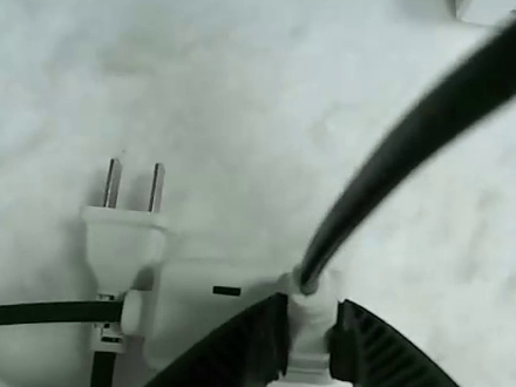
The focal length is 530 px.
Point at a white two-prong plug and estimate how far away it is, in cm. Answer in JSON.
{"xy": [126, 239], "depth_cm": 15.3}
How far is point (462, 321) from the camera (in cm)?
15.8
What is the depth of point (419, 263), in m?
0.162
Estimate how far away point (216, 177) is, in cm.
16.6
